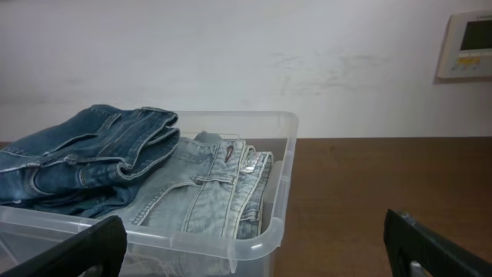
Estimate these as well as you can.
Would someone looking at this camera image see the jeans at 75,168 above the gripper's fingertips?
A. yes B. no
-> A
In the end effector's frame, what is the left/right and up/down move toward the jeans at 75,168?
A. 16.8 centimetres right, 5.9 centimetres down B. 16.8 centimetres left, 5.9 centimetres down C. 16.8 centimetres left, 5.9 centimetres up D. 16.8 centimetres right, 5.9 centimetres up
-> B
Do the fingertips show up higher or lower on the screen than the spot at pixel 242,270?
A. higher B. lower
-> A
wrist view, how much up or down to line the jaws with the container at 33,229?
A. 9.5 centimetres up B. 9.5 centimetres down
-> B
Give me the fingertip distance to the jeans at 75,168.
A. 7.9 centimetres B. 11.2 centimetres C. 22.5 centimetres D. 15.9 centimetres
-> C
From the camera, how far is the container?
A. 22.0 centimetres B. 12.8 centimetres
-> A
